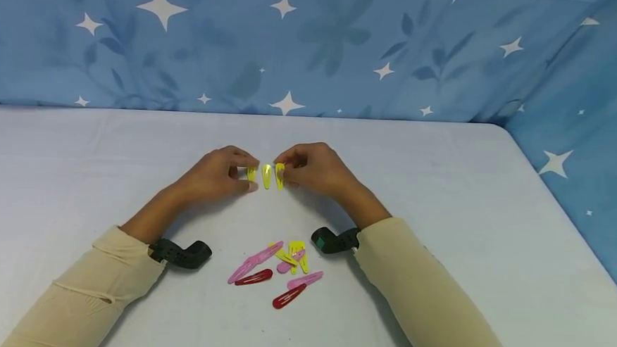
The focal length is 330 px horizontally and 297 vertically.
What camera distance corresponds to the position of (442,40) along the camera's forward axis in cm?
52.8

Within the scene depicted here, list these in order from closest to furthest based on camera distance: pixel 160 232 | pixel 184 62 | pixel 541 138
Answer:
pixel 160 232 → pixel 184 62 → pixel 541 138

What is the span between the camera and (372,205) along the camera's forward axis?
1.321 feet

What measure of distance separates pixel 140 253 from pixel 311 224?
229 millimetres

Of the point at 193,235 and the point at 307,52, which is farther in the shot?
the point at 307,52

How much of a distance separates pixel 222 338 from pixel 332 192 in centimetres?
22.7

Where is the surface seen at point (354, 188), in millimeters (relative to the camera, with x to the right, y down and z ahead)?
(55, 20, 417)

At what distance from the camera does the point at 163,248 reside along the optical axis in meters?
0.349

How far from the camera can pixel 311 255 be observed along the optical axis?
426 mm

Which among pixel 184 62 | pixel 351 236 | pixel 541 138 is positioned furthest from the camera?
pixel 541 138

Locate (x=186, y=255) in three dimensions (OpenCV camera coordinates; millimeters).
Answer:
(-138, 104, 357)

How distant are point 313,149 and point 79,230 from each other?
1.088ft

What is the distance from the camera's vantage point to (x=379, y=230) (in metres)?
0.373

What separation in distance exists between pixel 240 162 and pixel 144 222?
0.545ft

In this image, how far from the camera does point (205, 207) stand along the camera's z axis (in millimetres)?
440

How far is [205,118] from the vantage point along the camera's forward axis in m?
0.582

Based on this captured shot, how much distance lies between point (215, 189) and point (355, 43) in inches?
12.05

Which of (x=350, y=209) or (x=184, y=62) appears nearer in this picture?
(x=350, y=209)

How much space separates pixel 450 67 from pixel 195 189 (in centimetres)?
45.0

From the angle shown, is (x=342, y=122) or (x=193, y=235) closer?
(x=193, y=235)

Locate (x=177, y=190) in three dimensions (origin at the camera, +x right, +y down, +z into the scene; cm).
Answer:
(-15.5, 2.2, 37.5)

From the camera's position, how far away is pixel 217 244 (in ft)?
1.343

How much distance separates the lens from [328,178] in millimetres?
430
